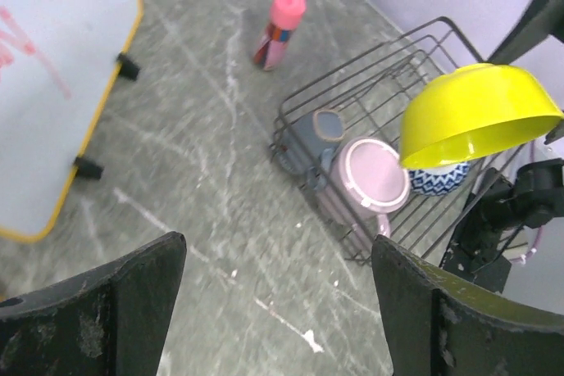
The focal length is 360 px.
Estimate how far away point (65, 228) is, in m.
0.39
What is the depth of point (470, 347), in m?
0.07
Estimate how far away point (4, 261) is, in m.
0.36
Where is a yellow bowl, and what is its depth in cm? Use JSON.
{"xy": [484, 110], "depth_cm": 21.4}
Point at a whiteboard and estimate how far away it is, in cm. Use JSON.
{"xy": [32, 51], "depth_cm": 33.9}
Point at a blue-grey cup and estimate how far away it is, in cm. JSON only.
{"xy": [319, 129], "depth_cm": 41.7}
